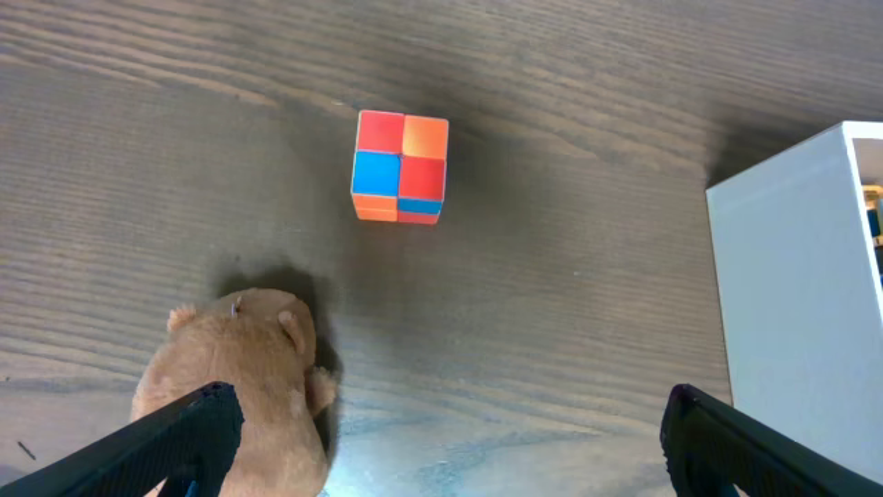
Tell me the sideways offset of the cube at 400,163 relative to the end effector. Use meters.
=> 0.023 meters left
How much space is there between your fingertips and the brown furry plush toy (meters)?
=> approximately 0.131 meters
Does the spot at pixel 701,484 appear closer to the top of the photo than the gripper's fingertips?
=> no
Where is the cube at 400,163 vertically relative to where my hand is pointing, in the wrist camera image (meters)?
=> 0.007 meters up
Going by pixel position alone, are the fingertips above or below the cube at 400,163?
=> below
